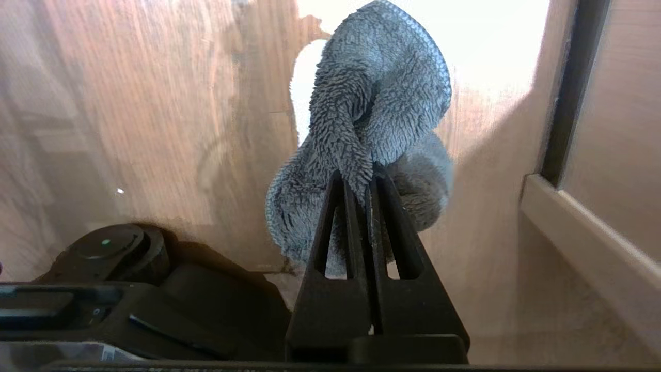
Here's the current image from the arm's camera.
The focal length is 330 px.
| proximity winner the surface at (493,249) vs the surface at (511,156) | the surface at (511,156) |
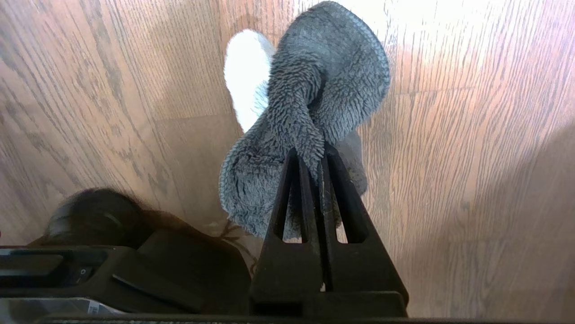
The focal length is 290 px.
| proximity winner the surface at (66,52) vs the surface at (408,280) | the surface at (66,52) |
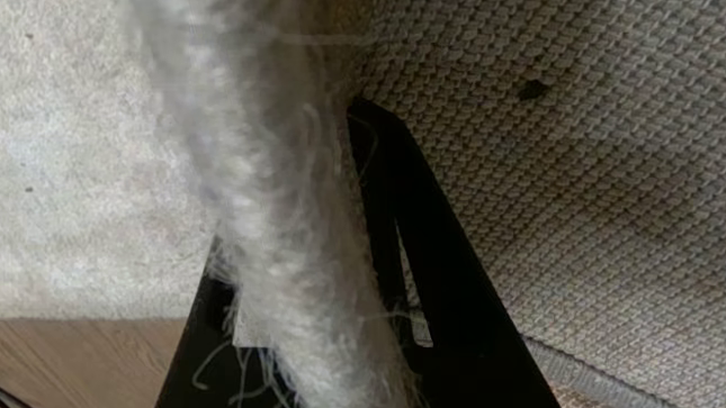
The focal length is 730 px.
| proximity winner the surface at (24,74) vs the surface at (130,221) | the surface at (24,74) |
